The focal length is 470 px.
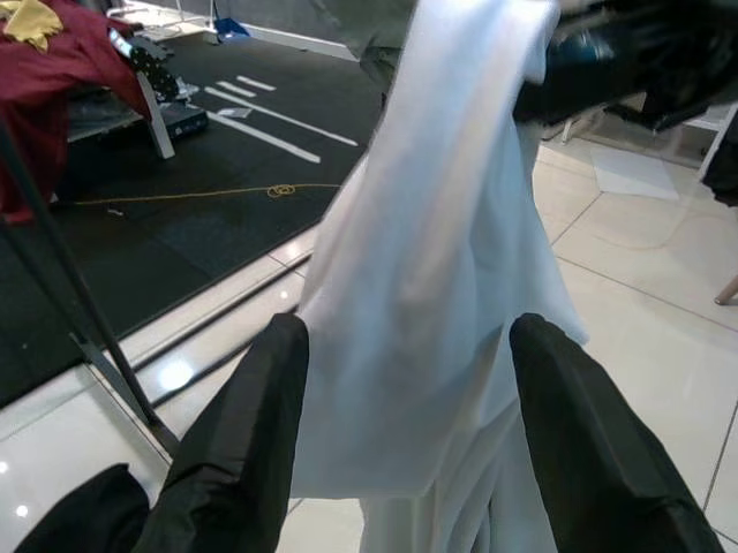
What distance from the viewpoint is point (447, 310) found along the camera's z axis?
9.7cm

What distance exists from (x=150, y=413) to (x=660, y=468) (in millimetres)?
883

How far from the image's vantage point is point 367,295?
0.327 feet

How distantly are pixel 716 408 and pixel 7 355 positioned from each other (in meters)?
1.559

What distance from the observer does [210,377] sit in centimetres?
101.0

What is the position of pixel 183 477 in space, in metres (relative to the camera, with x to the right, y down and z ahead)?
(-0.025, 0.027, 0.062)

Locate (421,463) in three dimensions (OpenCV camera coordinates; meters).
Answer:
(0.012, 0.048, 0.117)

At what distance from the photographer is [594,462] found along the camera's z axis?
6.5cm

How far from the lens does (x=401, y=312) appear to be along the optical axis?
0.331 feet

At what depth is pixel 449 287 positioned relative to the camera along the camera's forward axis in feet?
0.314

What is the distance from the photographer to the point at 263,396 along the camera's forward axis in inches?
2.77

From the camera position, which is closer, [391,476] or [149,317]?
[391,476]

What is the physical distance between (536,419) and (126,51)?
5.483ft

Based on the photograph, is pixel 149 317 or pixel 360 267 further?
pixel 149 317

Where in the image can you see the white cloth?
(438, 230)

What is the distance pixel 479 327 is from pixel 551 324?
1.5 cm

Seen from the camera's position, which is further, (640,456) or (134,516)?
(134,516)

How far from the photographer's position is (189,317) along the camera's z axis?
1.113m
